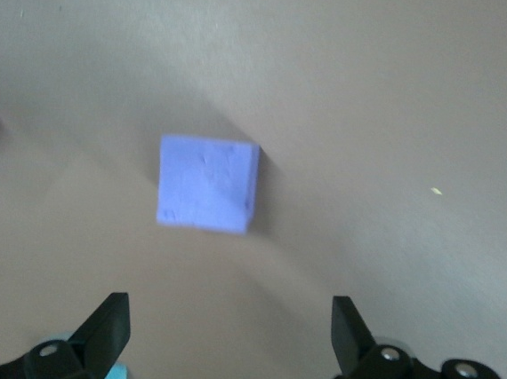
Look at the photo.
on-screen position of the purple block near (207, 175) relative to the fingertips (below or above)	above
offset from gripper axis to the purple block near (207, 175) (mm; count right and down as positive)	-20, -62
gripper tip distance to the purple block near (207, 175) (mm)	97
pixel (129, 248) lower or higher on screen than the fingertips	higher
